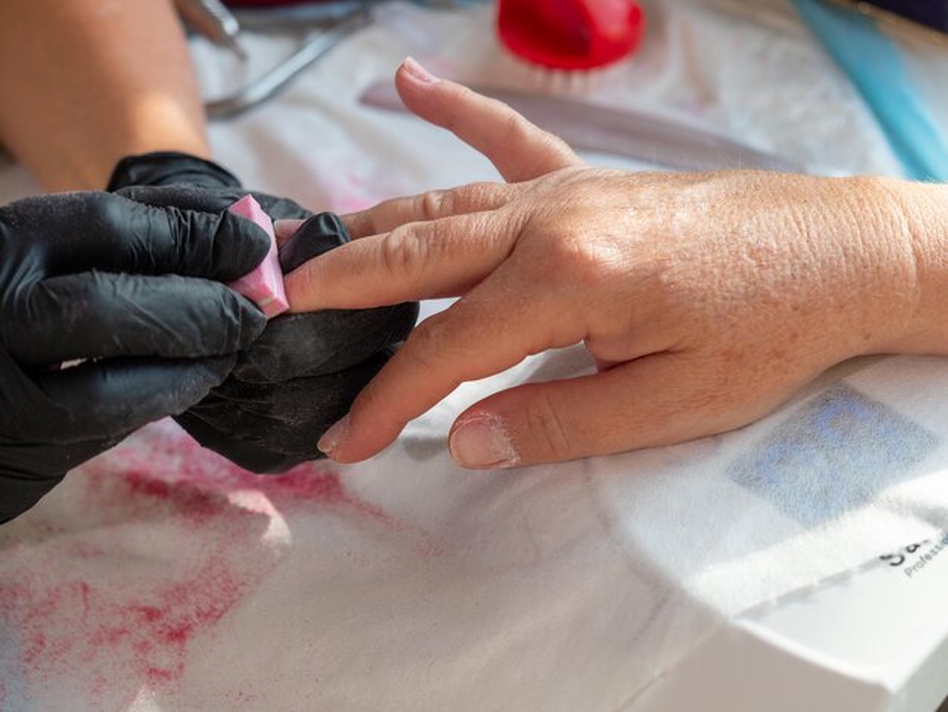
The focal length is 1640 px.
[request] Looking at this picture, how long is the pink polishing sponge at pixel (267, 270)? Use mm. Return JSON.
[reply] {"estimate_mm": 36}
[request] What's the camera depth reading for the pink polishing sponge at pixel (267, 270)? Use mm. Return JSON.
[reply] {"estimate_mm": 482}
